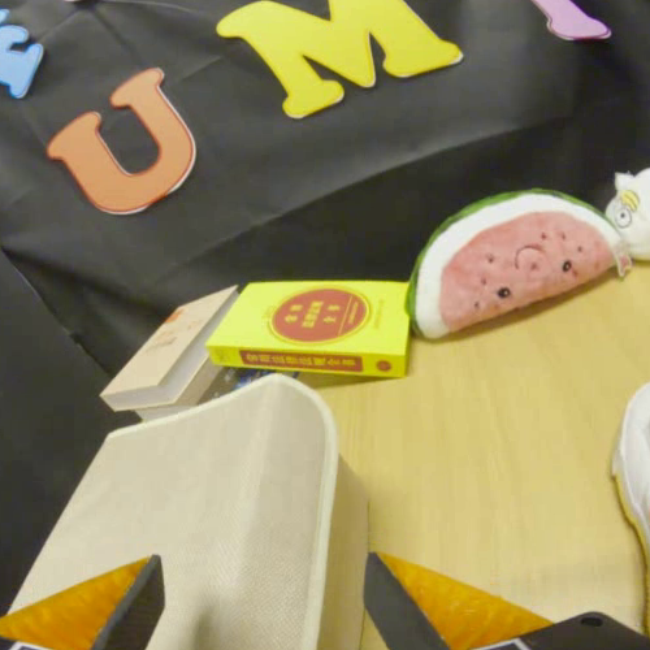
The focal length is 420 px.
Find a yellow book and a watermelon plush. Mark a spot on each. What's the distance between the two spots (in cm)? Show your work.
Yellow book: at (320, 326), depth ≈ 52.0 cm
Watermelon plush: at (515, 258), depth ≈ 39.6 cm
Offset in the image plane ≈ 22.8 cm
Depth offset = 52.0 − 39.6 = 12.4 cm
Distance = √(offset in the image plane² + depth offset²) = √(22.8² + 12.4²) = 26.0 cm
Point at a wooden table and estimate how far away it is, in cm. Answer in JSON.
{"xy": [508, 445], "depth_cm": 32.6}
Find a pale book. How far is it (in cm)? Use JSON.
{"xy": [173, 354], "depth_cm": 59.6}
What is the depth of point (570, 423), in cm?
30.2
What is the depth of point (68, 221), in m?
0.779
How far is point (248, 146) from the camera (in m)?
0.631
